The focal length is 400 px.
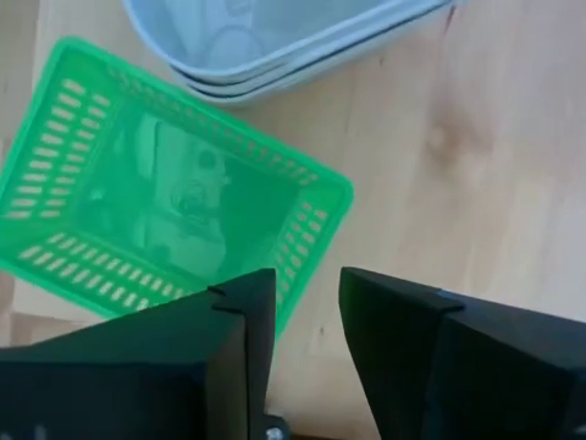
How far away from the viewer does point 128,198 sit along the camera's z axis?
239 mm

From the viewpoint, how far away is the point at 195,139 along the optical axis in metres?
0.242

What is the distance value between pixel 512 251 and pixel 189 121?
0.760ft

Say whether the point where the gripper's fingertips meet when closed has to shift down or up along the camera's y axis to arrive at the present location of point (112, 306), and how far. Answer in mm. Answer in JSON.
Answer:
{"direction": "down", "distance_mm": 26}

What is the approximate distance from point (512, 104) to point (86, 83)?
266mm

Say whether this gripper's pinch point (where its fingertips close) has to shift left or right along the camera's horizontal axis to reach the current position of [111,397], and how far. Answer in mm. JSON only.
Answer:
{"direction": "left", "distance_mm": 20}

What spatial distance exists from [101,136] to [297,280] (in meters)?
0.145

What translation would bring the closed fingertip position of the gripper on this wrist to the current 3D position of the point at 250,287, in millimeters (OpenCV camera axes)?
(-13, -5, -25)

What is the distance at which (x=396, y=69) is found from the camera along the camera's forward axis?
262 millimetres

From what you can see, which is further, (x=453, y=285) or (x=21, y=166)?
(x=453, y=285)

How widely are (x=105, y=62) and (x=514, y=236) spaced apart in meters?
0.274

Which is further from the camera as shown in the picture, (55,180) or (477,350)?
(55,180)

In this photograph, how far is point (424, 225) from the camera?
270 mm

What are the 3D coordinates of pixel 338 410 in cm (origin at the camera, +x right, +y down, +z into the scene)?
(3.1, 12.9, 26.8)

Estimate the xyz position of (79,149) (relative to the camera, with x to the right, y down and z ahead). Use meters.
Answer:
(-0.123, -0.041, 0.220)

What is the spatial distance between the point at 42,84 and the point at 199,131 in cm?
8.5

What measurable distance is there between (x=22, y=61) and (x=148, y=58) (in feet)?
0.243

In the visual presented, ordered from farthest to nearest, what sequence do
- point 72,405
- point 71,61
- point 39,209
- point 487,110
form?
1. point 487,110
2. point 39,209
3. point 71,61
4. point 72,405

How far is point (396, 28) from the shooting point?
162mm

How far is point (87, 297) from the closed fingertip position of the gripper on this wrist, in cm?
14.6

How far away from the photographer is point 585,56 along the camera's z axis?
0.282m

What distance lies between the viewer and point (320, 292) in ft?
0.860

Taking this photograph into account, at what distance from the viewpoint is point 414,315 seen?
0.217 feet

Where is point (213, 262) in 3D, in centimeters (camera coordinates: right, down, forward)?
(-5.1, 2.7, 24.9)

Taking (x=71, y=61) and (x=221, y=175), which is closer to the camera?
(x=71, y=61)

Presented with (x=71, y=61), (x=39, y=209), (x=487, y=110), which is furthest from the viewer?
(x=487, y=110)

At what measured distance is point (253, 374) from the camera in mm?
67
